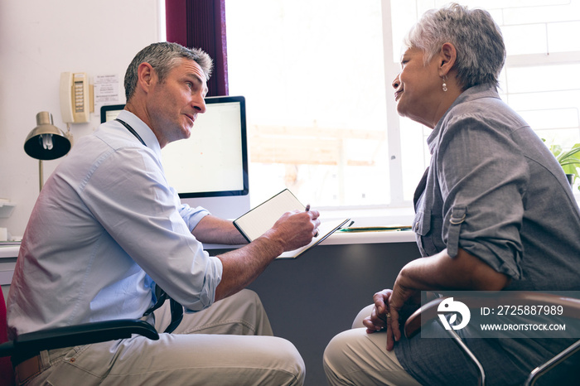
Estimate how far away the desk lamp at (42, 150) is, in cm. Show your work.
Edges: (47, 111), (39, 191)
Physical span parallel to the image plane ≈ 32.7 cm
Span in pixels = √((47 − 39)² + (191 − 111)²) = 80 px
Focal length ≈ 450 px
Distance = focal length × physical span / span in pixels = 450 × 32.7 / 80 = 183.9 cm
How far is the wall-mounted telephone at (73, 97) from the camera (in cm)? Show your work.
Edges: (73, 72), (75, 124)
Physical span parallel to the image plane ≈ 26.4 cm
Span in pixels = √((75 − 73)² + (124 − 72)²) = 52 px
Distance = focal length × physical span / span in pixels = 450 × 26.4 / 52 = 228.5 cm
